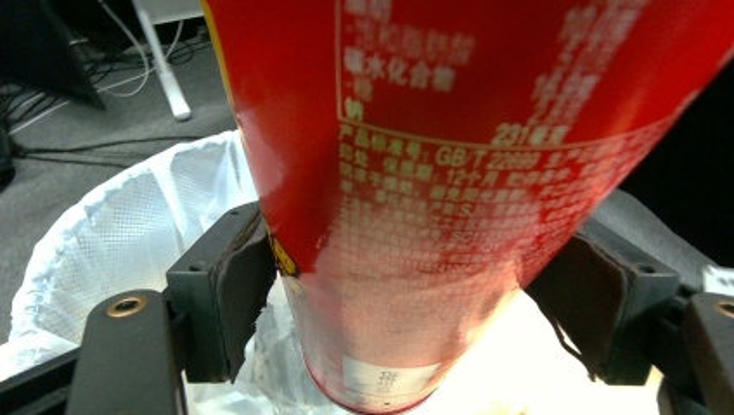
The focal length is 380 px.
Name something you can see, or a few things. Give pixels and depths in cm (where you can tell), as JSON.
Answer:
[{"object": "can", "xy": [450, 189]}, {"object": "white liner", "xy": [130, 234], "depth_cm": 26.8}]

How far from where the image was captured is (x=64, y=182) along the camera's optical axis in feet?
4.437

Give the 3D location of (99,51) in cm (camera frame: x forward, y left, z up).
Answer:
(184.1, 132.4, 77.7)

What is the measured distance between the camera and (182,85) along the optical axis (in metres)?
1.779

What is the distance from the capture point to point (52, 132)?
1517 mm

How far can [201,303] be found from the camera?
0.070m

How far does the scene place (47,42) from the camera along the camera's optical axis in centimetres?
129.1

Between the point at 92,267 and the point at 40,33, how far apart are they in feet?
4.988

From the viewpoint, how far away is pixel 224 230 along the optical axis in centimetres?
8.6

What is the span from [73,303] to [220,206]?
12.0cm

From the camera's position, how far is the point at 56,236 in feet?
0.724

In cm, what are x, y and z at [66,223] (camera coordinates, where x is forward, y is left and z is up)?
(22.6, 18.3, -1.0)

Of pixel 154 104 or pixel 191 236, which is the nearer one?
pixel 191 236

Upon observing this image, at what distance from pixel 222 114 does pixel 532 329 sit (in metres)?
1.566

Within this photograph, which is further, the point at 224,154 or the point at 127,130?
the point at 127,130

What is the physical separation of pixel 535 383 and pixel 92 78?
2165mm

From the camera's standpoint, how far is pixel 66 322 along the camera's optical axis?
0.213m

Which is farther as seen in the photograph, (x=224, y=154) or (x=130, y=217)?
(x=224, y=154)
